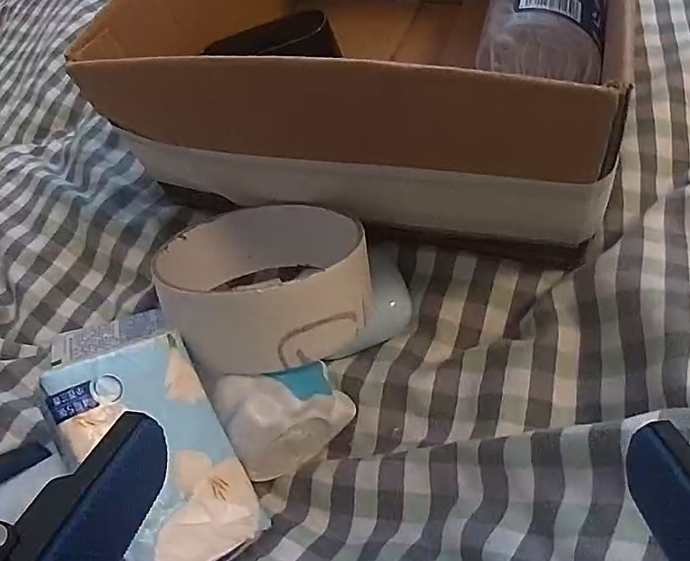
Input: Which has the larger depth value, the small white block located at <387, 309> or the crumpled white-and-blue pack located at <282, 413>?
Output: the small white block
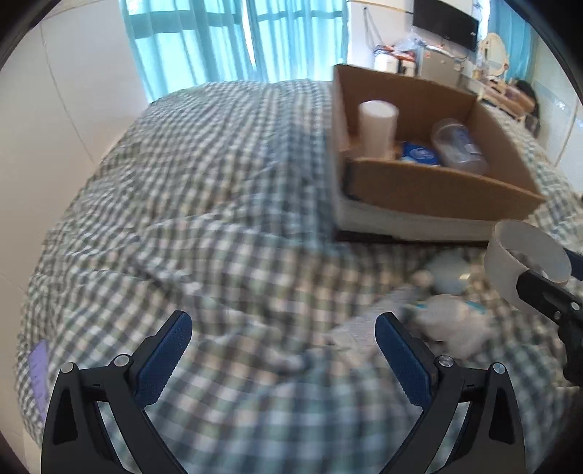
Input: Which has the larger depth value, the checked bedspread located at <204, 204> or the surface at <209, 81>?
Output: the surface at <209, 81>
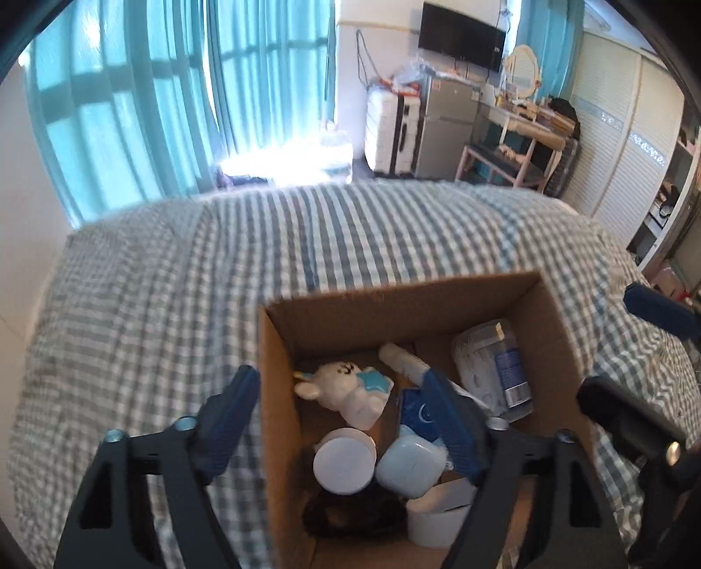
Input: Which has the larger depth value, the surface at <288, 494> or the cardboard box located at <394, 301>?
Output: the cardboard box located at <394, 301>
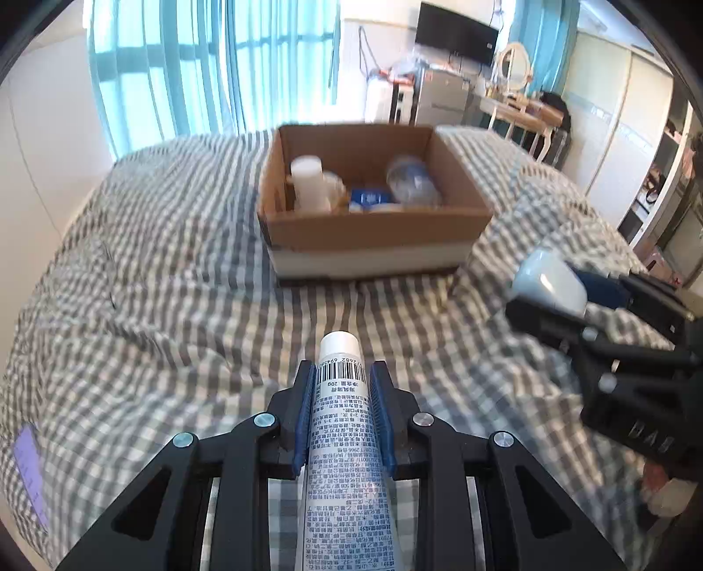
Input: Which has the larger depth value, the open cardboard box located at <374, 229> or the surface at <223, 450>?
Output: the open cardboard box located at <374, 229>
